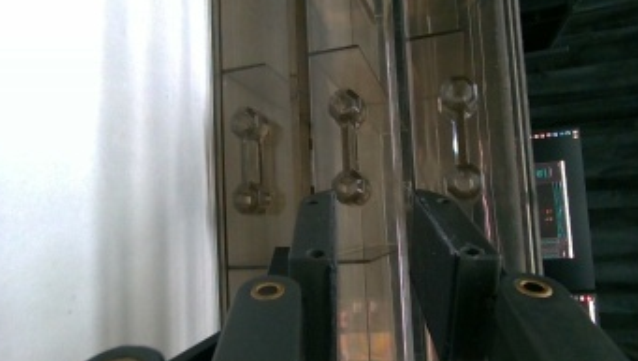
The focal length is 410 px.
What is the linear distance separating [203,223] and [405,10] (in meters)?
0.098

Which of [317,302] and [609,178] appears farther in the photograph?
[609,178]

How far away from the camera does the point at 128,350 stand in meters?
0.059

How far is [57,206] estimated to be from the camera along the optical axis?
93mm

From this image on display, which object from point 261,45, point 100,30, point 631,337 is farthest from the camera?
point 631,337

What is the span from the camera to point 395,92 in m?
0.129

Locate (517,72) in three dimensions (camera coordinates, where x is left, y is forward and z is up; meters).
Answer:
(-0.059, 0.119, 0.032)

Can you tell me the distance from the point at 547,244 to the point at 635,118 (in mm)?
706

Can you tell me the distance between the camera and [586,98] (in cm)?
169.1

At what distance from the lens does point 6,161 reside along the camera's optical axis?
84mm

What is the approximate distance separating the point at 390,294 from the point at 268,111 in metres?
0.076

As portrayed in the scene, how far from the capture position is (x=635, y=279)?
1.606 metres

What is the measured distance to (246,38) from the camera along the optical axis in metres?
0.150

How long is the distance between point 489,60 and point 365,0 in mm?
45

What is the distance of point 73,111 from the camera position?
0.326 ft

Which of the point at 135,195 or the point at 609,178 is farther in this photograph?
the point at 609,178

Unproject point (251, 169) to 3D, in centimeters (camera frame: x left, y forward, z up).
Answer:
(2.3, 14.1, 0.4)

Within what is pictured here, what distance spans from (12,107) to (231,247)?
3.03 inches

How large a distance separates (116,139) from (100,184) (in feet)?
0.044

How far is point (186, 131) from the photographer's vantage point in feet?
0.452

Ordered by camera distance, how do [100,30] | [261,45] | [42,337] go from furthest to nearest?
1. [261,45]
2. [100,30]
3. [42,337]

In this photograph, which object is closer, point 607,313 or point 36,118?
point 36,118

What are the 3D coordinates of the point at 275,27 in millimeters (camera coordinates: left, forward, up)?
(15, 146, 54)
